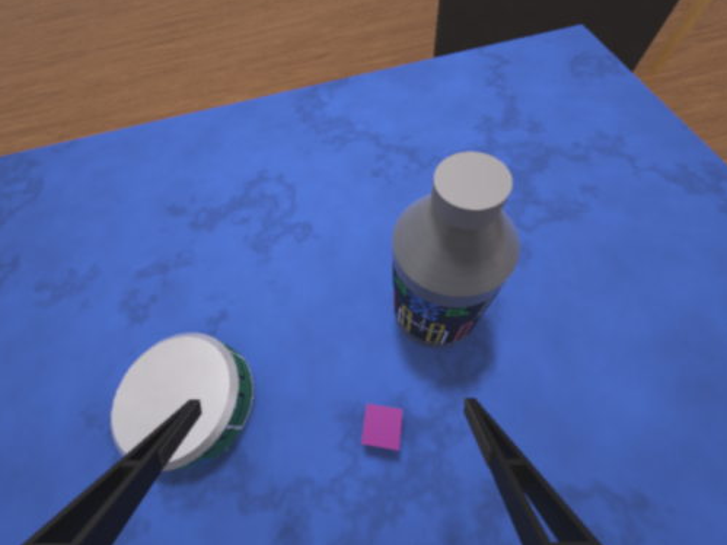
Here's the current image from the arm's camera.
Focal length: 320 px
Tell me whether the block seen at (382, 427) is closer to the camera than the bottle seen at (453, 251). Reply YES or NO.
NO.
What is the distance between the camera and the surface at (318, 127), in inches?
14.4 in.
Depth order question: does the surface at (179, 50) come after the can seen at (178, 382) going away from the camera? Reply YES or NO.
YES.
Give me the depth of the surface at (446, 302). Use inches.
6.4 in.
